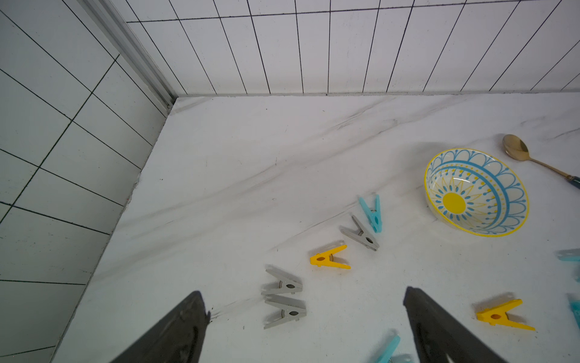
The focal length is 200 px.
So, the teal-blue plastic clothespin at pixel <373, 216> or the spoon at pixel <516, 149>, which would you say is closer to the gripper's fingertips? -> The teal-blue plastic clothespin.
Which side is the yellow plastic clothespin at pixel <494, 315> on compared to the teal-blue plastic clothespin at pixel <373, 216> in the image, right or left? -> Right.
Pretend the robot grabs the teal-blue plastic clothespin at pixel <373, 216> and brings it to the bowl at pixel <476, 192>. Does the gripper carry it left or right in the frame? -> Right.
Regarding the picture, is the yellow plastic clothespin at pixel <494, 315> down or up from the bowl at pixel <476, 192>? -> Down.
